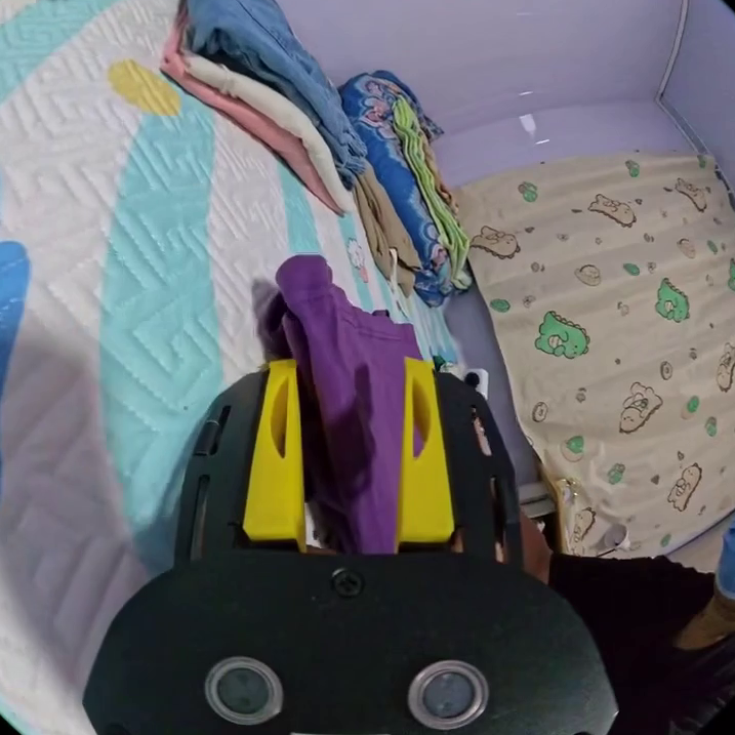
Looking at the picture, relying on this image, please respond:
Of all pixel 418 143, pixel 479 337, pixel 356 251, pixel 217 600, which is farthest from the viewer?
pixel 479 337

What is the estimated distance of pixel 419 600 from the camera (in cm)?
4.4

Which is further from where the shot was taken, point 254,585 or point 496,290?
point 496,290

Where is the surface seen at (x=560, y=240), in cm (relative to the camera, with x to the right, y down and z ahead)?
(83.2, -53.7, 100.5)

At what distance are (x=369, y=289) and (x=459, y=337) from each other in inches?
36.87

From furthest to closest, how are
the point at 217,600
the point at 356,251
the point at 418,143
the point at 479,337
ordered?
1. the point at 479,337
2. the point at 418,143
3. the point at 356,251
4. the point at 217,600

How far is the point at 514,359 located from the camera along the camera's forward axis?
1.087m

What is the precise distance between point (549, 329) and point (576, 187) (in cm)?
72.0

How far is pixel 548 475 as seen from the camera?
1.042 metres

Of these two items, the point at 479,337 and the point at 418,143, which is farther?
the point at 479,337

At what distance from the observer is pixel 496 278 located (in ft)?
3.612

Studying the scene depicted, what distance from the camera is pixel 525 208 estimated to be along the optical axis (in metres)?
1.060

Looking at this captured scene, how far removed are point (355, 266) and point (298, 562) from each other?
0.350 meters

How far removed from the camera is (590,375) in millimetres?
991

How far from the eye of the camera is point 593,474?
99.6 centimetres

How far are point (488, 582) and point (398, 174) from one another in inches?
38.21

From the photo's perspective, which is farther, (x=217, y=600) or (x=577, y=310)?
(x=577, y=310)

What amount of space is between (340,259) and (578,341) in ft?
3.713

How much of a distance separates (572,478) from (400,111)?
163.8cm

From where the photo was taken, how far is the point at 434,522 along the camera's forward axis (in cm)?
6.5

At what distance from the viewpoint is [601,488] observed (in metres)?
0.978

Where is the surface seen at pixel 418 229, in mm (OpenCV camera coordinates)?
(150, -395, 763)

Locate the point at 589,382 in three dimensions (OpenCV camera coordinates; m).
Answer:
(0.926, 0.068, 0.994)
